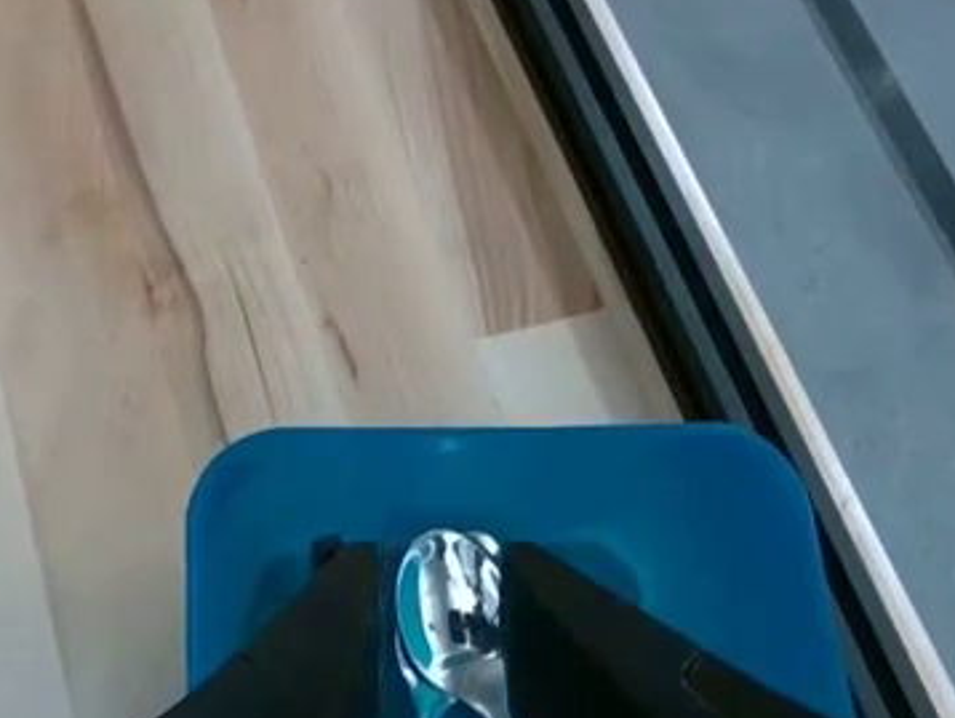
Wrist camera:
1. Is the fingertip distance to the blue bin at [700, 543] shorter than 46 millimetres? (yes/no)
no
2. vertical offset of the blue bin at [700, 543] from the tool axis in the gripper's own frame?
33 millimetres down
